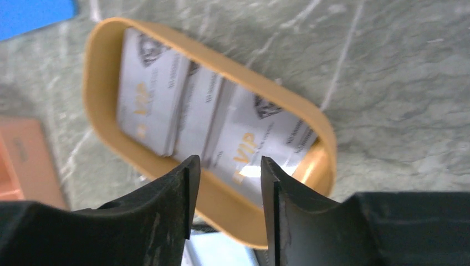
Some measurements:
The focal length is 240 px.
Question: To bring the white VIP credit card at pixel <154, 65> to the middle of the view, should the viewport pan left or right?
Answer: left

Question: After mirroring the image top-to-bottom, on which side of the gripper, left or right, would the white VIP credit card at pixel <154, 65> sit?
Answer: left

